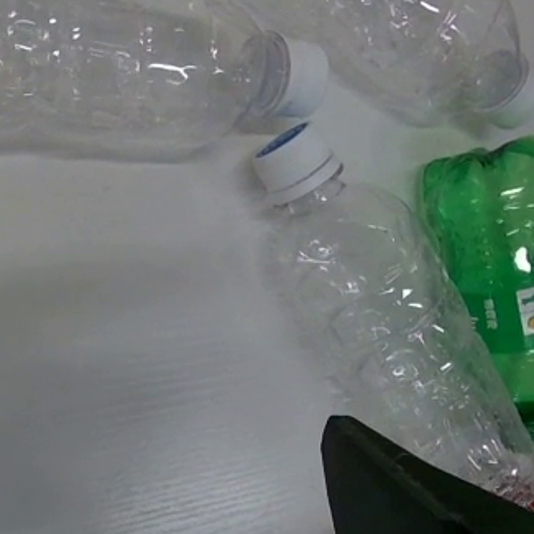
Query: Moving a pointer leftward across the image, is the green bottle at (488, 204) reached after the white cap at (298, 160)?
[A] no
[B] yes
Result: A
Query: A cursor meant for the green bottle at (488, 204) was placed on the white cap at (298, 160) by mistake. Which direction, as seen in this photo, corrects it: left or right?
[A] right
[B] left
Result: A
